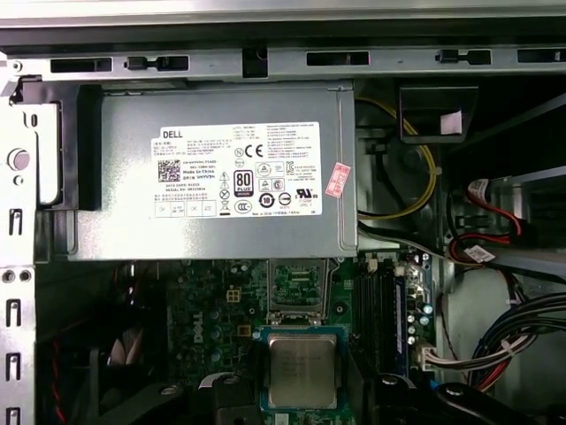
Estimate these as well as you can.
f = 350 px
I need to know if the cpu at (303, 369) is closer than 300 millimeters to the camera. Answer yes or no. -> Yes
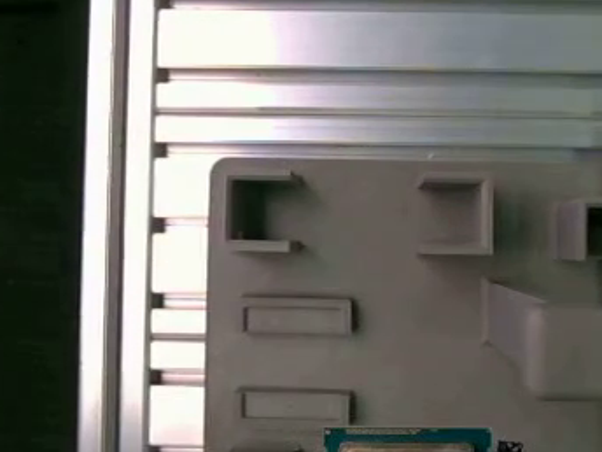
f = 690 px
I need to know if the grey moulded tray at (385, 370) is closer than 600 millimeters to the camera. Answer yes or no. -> Yes
